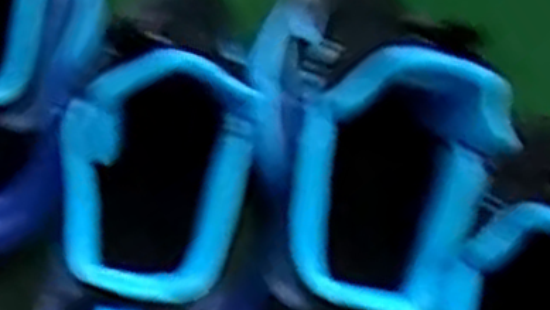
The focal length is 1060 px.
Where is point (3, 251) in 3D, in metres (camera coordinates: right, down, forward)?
(-0.132, 0.047, 0.504)

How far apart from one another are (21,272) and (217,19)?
0.171m

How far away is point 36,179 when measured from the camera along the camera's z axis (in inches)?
19.37

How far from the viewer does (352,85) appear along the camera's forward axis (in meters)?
0.424

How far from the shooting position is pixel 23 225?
499 millimetres

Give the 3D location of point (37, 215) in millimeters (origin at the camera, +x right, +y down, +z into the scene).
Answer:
(-114, 29, 498)

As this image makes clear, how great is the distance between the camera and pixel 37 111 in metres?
0.504

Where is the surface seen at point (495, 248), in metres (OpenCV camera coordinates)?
(0.083, 0.036, 0.413)

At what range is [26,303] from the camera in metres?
0.510

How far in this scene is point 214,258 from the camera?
42.0 centimetres

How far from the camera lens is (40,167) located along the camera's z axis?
491 millimetres

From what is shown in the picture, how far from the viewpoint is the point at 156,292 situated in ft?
1.276

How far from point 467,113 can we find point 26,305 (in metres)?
0.230

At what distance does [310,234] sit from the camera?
17.03 inches
